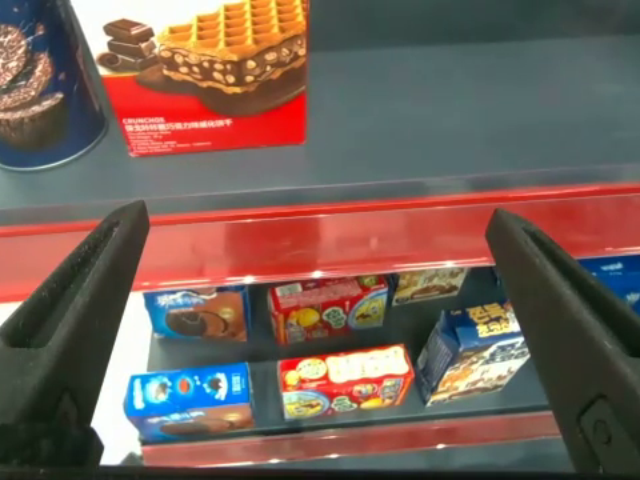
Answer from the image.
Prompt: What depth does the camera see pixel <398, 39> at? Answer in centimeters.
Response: 30.4 centimetres

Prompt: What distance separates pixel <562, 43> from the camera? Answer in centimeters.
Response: 31.6 centimetres

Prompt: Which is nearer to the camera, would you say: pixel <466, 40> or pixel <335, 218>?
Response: pixel <335, 218>

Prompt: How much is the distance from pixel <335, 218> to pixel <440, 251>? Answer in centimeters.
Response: 6.0 centimetres

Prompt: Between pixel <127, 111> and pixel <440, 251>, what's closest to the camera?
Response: pixel <127, 111>

